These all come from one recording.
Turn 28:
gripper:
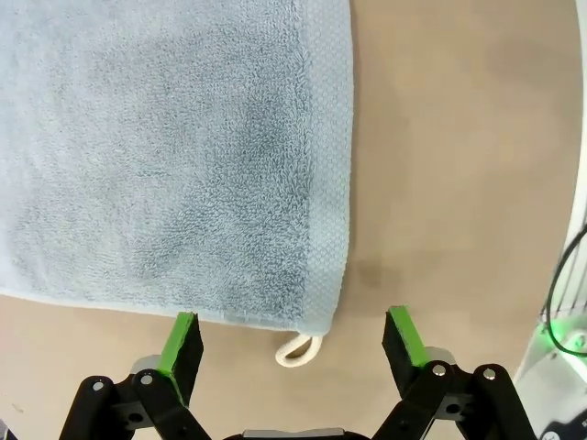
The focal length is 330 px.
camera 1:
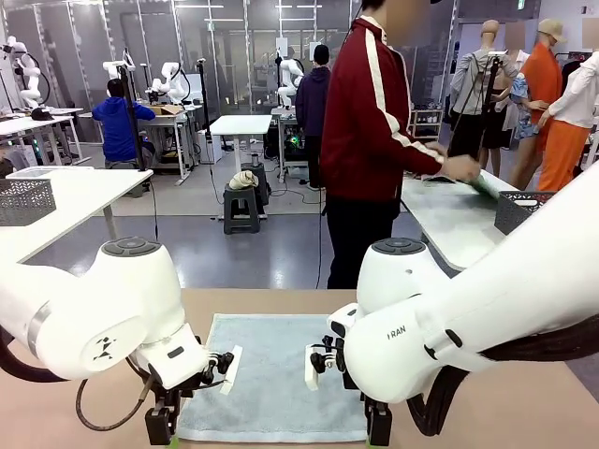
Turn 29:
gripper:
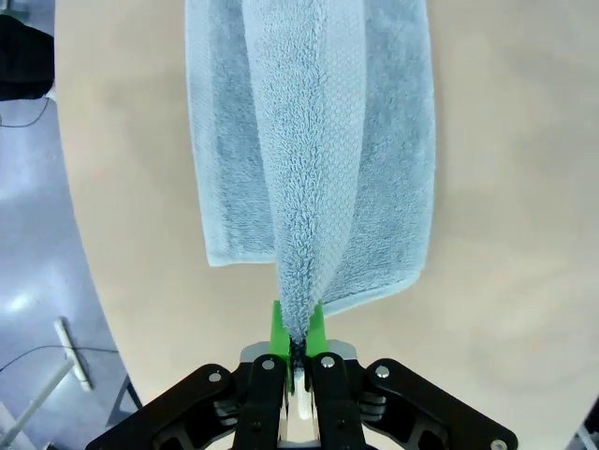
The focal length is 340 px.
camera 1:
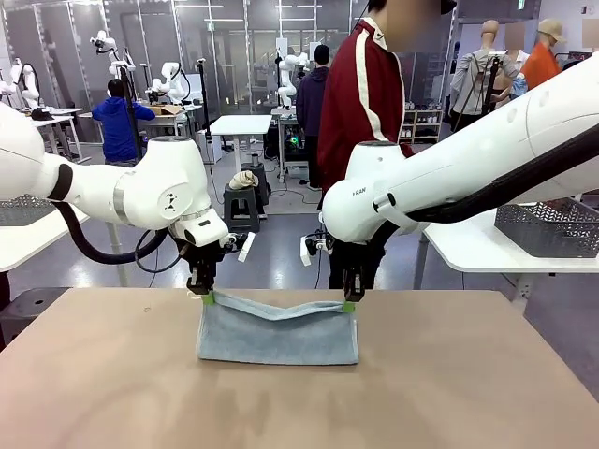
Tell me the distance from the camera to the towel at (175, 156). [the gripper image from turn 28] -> Close to 0.140 meters.
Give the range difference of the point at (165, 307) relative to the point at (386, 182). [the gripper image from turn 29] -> The point at (165, 307) is farther by 0.069 meters.
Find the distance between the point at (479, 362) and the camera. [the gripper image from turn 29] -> Its depth is about 0.278 meters.
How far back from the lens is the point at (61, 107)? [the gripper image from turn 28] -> Approximately 0.133 meters.
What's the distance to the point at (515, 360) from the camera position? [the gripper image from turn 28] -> Around 0.171 meters.
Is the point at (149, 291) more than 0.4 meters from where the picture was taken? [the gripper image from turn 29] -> no
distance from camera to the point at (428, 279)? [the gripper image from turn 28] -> Around 0.154 meters.
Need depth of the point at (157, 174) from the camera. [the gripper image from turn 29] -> Approximately 0.241 meters.
